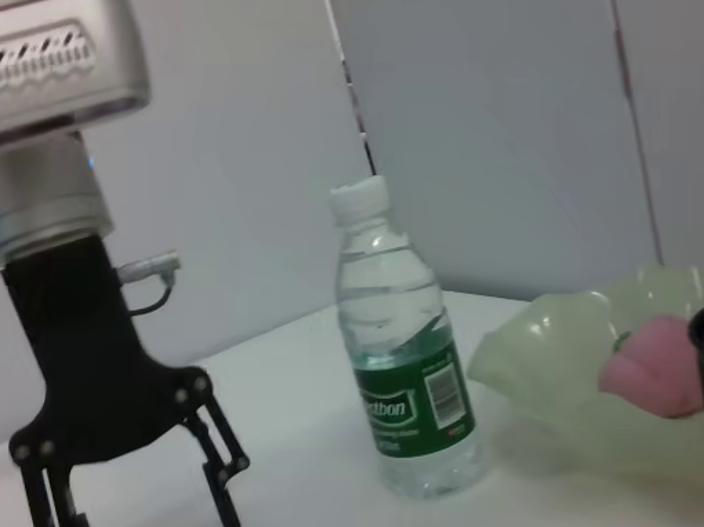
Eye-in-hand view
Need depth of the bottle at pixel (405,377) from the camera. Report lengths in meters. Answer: 0.444 meters
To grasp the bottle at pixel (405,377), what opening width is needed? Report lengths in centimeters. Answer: 5.8 centimeters
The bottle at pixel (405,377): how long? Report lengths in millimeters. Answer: 176 millimeters
